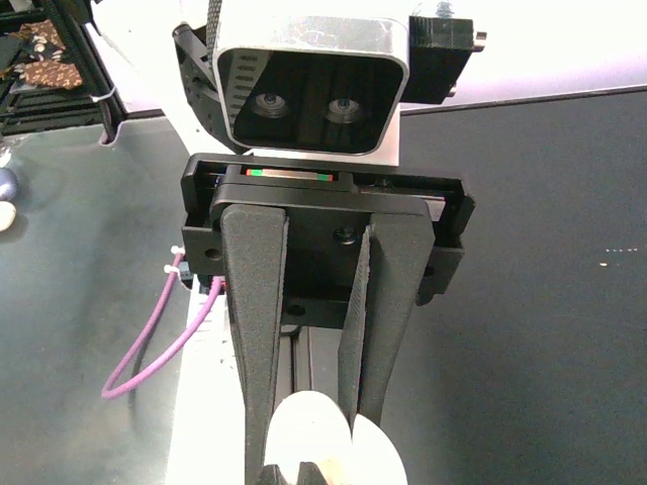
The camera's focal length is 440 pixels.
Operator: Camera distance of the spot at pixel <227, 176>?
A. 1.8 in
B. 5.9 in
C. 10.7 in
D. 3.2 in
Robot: B
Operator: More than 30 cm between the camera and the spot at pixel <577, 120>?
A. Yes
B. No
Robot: A
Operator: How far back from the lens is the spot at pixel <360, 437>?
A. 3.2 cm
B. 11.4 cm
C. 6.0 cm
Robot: B
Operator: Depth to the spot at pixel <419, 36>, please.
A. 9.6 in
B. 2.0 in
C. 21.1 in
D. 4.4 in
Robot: D
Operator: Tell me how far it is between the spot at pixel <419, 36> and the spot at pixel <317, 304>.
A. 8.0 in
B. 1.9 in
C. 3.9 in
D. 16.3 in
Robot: C
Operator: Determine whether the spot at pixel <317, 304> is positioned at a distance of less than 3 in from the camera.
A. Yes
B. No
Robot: B
